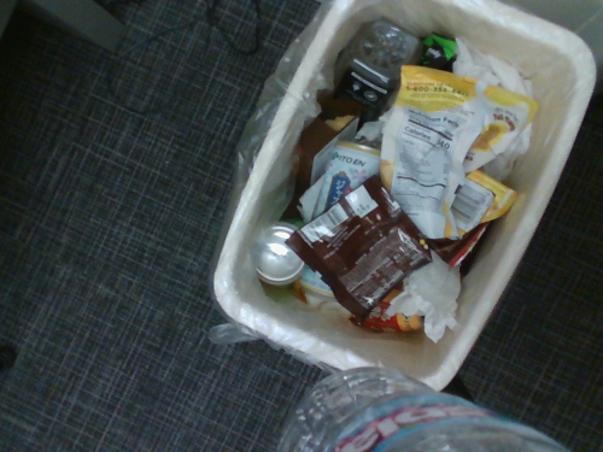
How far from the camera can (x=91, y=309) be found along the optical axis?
3.226 feet

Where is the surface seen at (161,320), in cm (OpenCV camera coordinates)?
(-18.8, 12.6, 97.5)

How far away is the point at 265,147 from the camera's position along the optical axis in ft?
1.896

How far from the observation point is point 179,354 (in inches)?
38.35

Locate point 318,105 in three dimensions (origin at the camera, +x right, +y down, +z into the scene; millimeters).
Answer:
(15, -101, 611)

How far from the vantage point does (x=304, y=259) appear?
0.626 meters

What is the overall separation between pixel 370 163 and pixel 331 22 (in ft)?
0.418

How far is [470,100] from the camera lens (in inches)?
22.63

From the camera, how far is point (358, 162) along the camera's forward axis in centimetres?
63.6

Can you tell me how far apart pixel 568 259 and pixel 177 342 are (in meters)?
0.513

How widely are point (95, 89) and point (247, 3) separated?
0.770 ft

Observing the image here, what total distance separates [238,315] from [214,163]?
0.413m

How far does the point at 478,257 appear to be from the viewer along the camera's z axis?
2.112ft

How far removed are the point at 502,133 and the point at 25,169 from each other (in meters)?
0.661

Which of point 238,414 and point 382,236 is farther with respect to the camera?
point 238,414

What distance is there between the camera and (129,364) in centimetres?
98.0

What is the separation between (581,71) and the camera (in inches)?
22.59

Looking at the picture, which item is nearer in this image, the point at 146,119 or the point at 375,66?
the point at 375,66

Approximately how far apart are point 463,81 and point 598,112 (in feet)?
1.107

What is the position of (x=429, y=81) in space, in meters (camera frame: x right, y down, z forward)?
(0.100, -0.112, 0.569)

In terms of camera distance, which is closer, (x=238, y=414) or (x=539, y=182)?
(x=539, y=182)
